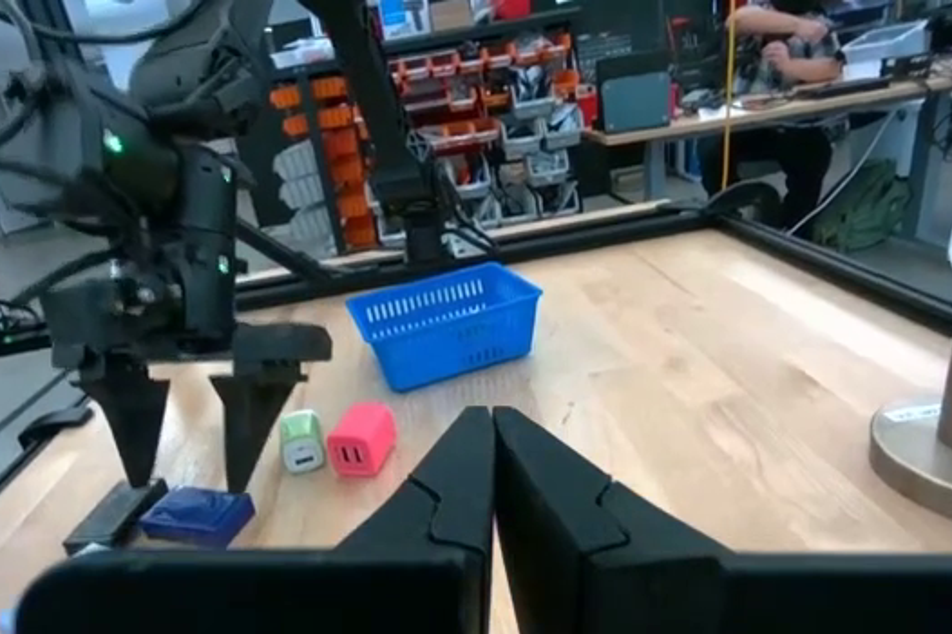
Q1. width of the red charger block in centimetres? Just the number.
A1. 4.7

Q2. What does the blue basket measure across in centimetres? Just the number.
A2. 13.7

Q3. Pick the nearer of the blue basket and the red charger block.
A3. red charger block

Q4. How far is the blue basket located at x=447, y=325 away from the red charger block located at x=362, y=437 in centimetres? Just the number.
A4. 13.0

